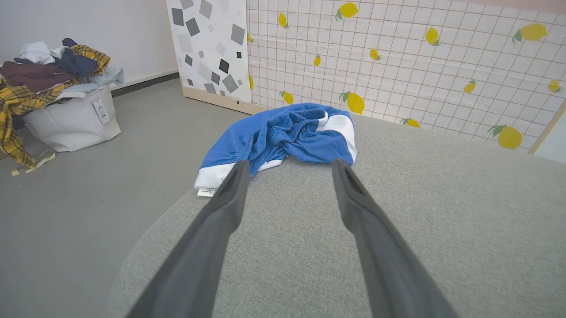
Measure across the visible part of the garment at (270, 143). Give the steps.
Actual size ≈ 21.8 cm
Edges: (207, 154), (353, 129)
Size in pixels = √((353 − 207)² + (154 − 129)²) = 148 px
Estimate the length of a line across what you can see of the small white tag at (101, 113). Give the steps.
Actual size ≈ 10.9 cm
Edges: (96, 99), (105, 122)
Size in pixels = √((105 − 96)² + (122 − 99)²) = 25 px
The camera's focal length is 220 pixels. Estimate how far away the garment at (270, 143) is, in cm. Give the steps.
Depth = focal length × actual size / size in pixels = 220 × 21.8 / 148 = 32.4 cm
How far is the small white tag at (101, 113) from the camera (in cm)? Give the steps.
Depth = focal length × actual size / size in pixels = 220 × 10.9 / 25 = 95.9 cm
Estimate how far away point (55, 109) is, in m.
0.859
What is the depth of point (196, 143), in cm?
105.0
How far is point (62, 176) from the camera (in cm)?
84.3
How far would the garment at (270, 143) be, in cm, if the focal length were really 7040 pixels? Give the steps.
Depth = focal length × actual size / size in pixels = 7040 × 21.8 / 148 = 1037.0 cm
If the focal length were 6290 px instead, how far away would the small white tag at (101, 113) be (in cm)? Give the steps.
Depth = focal length × actual size / size in pixels = 6290 × 10.9 / 25 = 2742.4 cm
